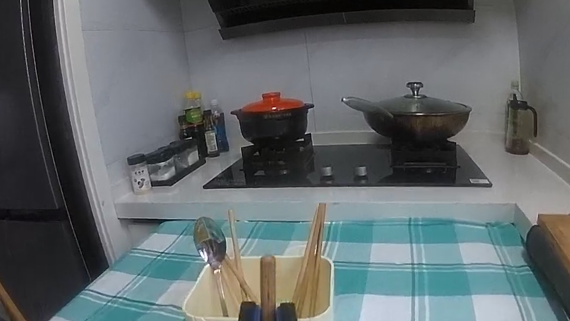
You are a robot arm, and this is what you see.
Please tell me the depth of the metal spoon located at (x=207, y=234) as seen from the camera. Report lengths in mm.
438 millimeters
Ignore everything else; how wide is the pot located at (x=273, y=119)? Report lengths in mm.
198 millimeters
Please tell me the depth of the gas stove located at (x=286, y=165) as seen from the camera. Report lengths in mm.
1032 millimeters
